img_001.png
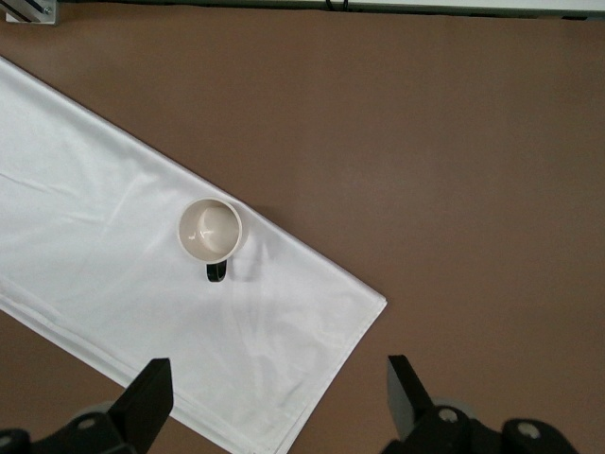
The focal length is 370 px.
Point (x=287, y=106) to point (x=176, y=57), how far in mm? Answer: 201 mm
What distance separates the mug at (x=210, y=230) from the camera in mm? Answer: 597 mm
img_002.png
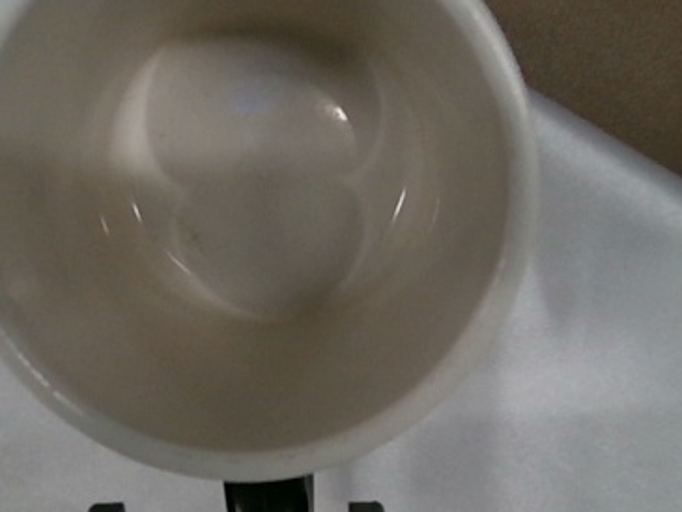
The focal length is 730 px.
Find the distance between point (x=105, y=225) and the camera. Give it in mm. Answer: 183 mm
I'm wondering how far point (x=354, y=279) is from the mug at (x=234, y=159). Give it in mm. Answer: 46 mm
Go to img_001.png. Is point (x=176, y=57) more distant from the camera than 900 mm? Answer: no
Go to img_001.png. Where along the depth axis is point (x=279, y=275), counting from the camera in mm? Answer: 596 mm
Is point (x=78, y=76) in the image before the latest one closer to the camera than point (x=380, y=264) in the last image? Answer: no
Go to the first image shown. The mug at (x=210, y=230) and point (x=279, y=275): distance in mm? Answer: 135 mm
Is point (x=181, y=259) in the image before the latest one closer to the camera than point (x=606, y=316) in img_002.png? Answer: no
